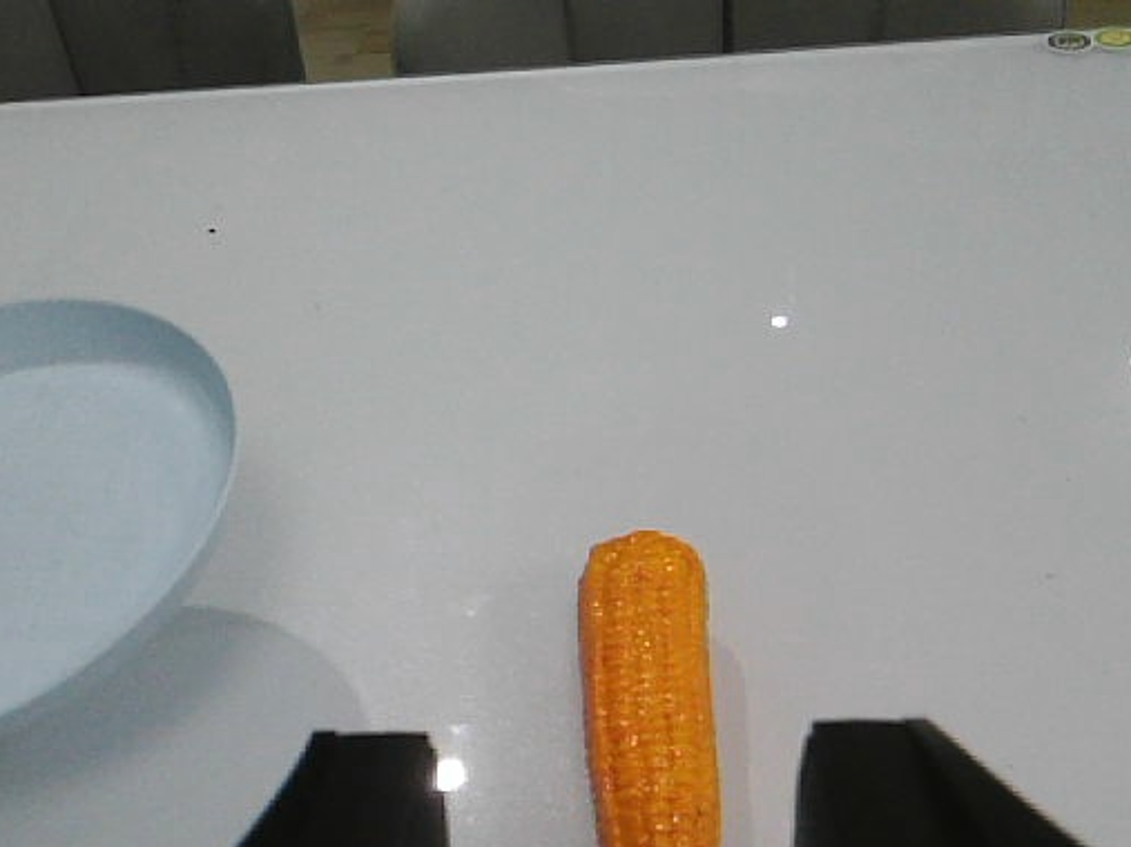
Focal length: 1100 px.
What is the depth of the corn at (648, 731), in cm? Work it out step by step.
Actual size: about 3.9 cm
Endpoints: (588, 735), (713, 727)
Size in the image = sqrt((713 - 588)^2 + (735 - 727)^2) = 125 px
Distance = focal length * actual size / size in the image = 1100 * 3.9 / 125 = 34.3 cm
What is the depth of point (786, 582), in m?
0.42
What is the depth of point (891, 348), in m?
0.52
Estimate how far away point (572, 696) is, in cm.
39.6
